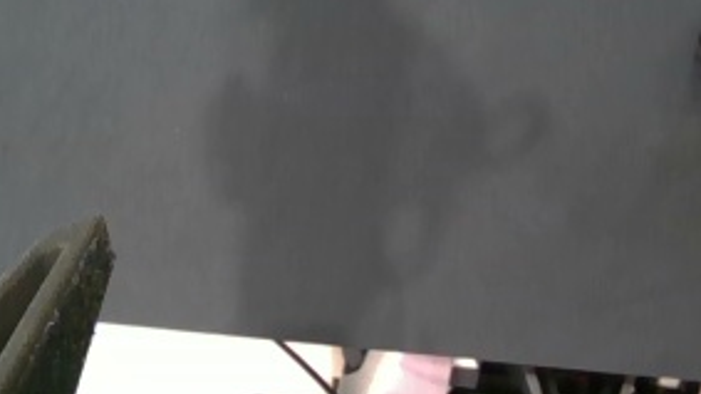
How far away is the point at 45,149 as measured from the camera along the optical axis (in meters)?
0.391

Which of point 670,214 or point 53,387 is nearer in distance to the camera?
point 53,387

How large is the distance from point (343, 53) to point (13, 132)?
162 millimetres

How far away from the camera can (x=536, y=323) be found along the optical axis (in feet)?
1.380

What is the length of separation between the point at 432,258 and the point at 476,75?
0.307ft

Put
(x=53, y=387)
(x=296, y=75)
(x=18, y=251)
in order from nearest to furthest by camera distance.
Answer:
(x=53, y=387), (x=296, y=75), (x=18, y=251)

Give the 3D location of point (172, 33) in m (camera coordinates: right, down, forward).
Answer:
(-0.081, -0.074, 0.375)

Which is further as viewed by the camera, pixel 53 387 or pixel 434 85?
pixel 434 85

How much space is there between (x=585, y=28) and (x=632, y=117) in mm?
49

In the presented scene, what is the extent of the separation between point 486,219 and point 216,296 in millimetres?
144

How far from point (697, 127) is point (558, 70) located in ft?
0.244

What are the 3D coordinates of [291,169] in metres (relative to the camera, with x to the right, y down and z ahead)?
(-0.029, -0.013, 0.395)

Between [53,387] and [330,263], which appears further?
[330,263]

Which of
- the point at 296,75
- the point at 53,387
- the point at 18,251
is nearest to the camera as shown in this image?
the point at 53,387

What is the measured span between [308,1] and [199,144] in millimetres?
85

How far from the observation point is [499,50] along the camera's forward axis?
14.91 inches

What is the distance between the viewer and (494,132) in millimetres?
390

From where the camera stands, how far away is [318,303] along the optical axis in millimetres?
417

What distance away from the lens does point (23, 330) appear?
0.094 metres

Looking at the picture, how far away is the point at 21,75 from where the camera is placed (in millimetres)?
381

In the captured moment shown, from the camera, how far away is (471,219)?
0.403 metres

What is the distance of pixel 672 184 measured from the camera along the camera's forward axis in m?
0.398

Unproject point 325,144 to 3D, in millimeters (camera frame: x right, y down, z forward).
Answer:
(-12, -24, 392)
